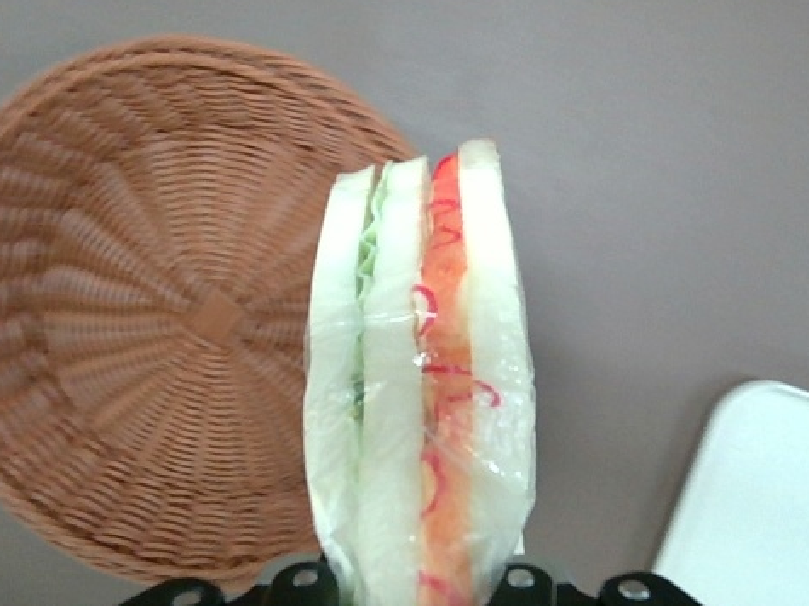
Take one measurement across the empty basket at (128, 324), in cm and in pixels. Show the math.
True size: about 28.2 cm
Edge pixels: (78, 555), (206, 42)
Size in pixels = sqrt((206 - 78)^2 + (555 - 42)^2) = 529 px
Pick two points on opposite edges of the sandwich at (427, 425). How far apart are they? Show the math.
True size: about 4.6 cm
Edge pixels: (304, 425), (533, 425)
Size in pixels = 533 - 304 = 229 px
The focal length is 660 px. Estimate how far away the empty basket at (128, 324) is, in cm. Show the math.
Depth = focal length * true size / size in pixels = 660 * 28.2 / 529 = 35.2 cm
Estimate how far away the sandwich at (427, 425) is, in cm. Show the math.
Depth = focal length * true size / size in pixels = 660 * 4.6 / 229 = 13.3 cm
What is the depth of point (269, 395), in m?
0.389
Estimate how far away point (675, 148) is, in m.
0.384
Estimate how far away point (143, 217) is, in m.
0.378
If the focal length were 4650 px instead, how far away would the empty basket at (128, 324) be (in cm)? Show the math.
Depth = focal length * true size / size in pixels = 4650 * 28.2 / 529 = 247.9 cm
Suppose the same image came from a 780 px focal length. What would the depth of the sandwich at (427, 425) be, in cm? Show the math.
Depth = focal length * true size / size in pixels = 780 * 4.6 / 229 = 15.7 cm
